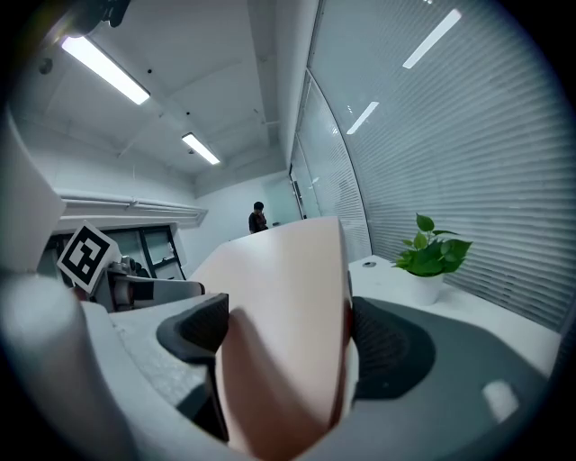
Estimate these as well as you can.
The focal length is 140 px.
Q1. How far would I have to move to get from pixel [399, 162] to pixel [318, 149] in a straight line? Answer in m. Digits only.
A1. 1.08

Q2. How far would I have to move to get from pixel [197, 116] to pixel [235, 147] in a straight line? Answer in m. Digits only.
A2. 1.59

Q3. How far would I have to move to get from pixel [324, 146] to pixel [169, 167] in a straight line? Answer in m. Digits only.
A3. 4.10

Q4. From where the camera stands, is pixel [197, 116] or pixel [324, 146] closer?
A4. pixel [324, 146]

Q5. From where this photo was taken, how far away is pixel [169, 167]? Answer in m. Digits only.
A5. 2.84

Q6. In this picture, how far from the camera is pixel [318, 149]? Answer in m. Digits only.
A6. 1.38

